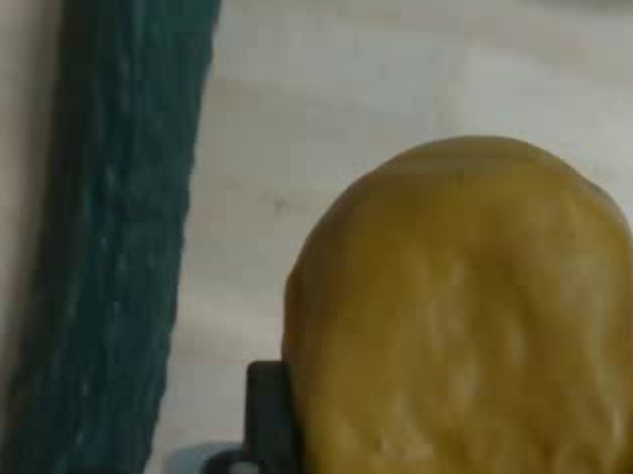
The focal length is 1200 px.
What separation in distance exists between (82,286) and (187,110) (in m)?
0.05

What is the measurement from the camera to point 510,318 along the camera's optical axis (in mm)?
149

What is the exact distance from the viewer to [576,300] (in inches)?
5.80

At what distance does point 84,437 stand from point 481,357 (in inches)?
5.73

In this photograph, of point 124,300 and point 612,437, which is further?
point 124,300

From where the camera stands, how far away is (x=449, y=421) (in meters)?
0.15

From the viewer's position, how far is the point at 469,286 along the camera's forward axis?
0.492 ft

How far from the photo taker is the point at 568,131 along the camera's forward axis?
0.961 ft

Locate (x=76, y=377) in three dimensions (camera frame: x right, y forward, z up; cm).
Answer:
(-5.5, 27.1, -3.2)

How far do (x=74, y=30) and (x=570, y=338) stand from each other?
17.0 centimetres

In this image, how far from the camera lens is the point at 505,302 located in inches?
5.86

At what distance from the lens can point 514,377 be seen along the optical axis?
0.482 ft

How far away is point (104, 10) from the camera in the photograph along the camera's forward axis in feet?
0.90

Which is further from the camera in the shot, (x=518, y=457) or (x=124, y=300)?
(x=124, y=300)

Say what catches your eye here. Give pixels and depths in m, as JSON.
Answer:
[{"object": "yellow-brown potato", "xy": [471, 367], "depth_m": 0.148}]

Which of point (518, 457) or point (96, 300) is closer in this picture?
point (518, 457)

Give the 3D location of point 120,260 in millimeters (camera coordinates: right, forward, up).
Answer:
(-45, 272, -5)
